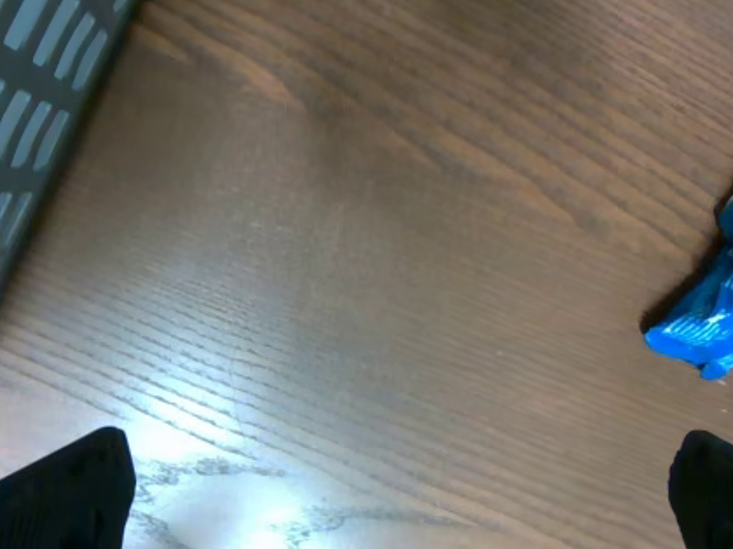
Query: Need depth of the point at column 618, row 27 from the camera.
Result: ~306 mm.
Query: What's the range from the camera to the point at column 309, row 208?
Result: ~294 mm.
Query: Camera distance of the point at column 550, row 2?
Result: ~300 mm.
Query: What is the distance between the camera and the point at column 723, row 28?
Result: ~314 mm.
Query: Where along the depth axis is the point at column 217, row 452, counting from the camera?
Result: ~300 mm.
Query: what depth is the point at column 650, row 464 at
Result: ~333 mm.
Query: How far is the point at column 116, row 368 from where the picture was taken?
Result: ~290 mm.
